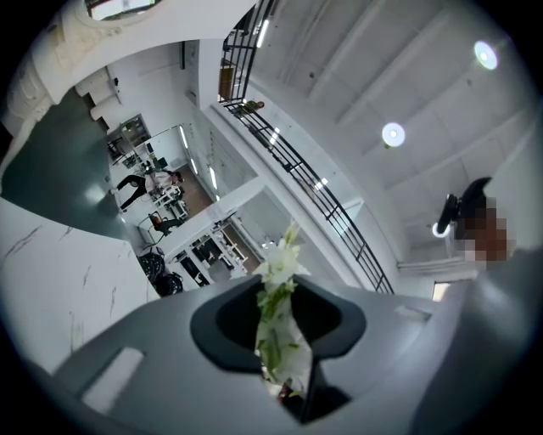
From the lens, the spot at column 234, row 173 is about 12.4 feet away.
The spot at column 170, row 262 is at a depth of 5.5 feet.
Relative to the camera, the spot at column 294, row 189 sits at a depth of 7.8 feet.
